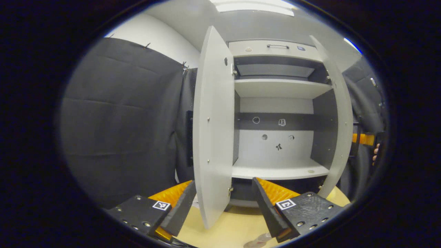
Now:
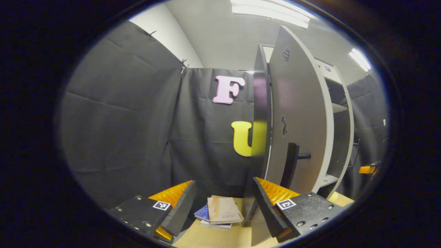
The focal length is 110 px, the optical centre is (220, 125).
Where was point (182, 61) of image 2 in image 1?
[183, 63]
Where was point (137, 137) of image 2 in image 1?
[147, 127]
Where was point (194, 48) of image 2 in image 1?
[197, 48]
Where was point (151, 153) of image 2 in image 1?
[159, 140]
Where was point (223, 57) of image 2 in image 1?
hidden
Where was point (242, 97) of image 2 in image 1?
hidden
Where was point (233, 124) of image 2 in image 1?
hidden
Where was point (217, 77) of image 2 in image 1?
hidden
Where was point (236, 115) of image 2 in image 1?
hidden
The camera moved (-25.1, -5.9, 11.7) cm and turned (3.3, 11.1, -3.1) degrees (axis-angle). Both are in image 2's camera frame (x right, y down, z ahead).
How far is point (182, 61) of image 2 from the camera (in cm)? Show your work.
In image 1: (183, 63)
Lens distortion: too large to triangulate
Depth ≈ 112.9 cm
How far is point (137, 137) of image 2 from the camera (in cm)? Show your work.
In image 1: (147, 127)
Lens distortion: too large to triangulate
Depth ≈ 56.6 cm
